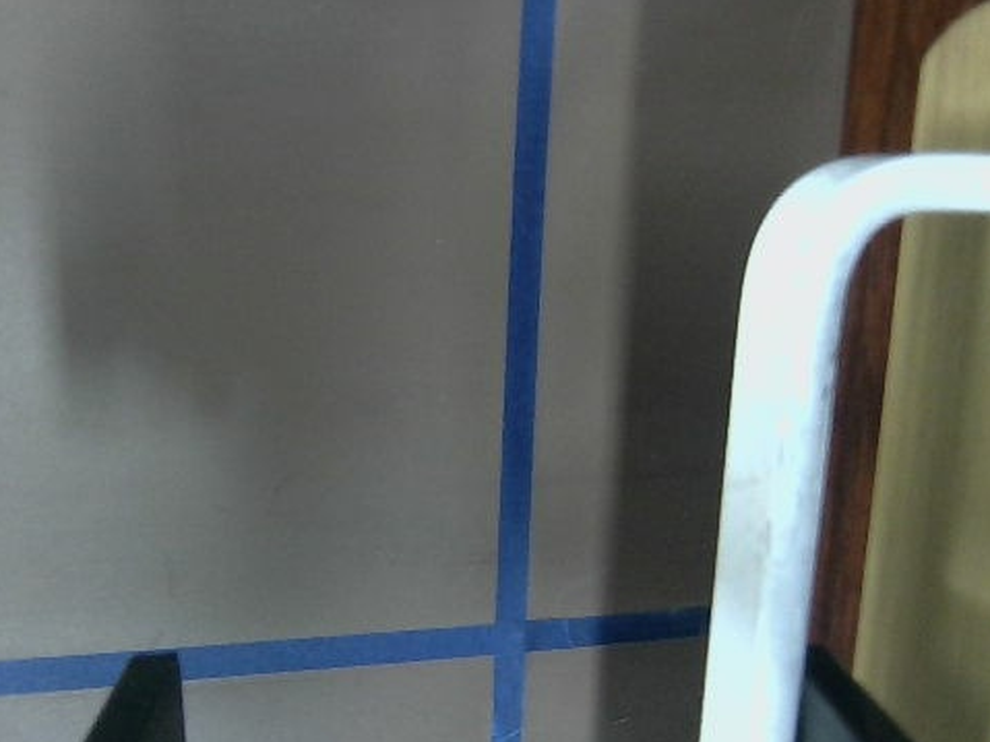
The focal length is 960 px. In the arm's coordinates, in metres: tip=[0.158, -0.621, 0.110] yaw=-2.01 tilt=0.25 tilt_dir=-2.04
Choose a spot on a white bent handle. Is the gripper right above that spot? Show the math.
White bent handle: pixel (821, 224)
Going straight down, the gripper lands at: (337, 483)
Offset right in the image ≈ 0.043 m
Offset up in the image ≈ 0.073 m
Image right, in the arm's axes = (cos(yaw), sin(yaw)) = (cos(-2.01), sin(-2.01)) = (-0.425, -0.905)
Image up, in the arm's axes = (-sin(yaw), cos(yaw)) = (0.905, -0.425)
Move = offset right * image right + offset up * image up = 0.043 * (-0.425, -0.905) + 0.073 * (0.905, -0.425) = (0.048, -0.070) m
Goal = tip + move = (0.158, -0.621) + (0.048, -0.070) = (0.206, -0.691) m
Length of the move = sqrt(0.048^2 + (-0.070)^2) = 0.085 m
Lined up (within 0.02 m)? 0.085 >= 0.02, so no
